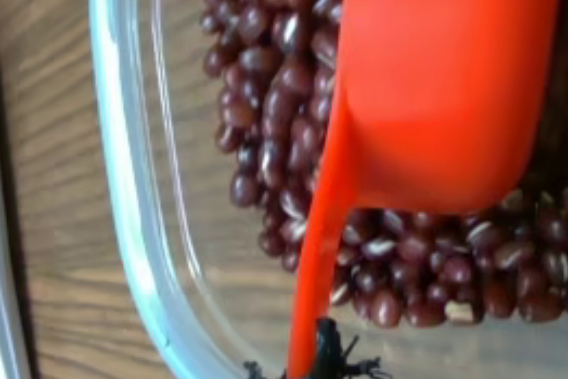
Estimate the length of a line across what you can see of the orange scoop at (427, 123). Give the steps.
Real span ≈ 3.0 cm
Edges: (334, 108), (531, 141)
Apparent span = √((531 − 334)² + (141 − 108)²) = 200 px
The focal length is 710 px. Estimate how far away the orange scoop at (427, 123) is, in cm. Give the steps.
Depth = focal length × real span ÷ apparent span = 710 × 3.0 ÷ 200 = 10.7 cm
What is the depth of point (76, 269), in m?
0.28
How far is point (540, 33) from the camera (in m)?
0.10
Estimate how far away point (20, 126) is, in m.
0.30
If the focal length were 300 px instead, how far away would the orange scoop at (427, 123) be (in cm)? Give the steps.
Depth = focal length × real span ÷ apparent span = 300 × 3.0 ÷ 200 = 4.5 cm
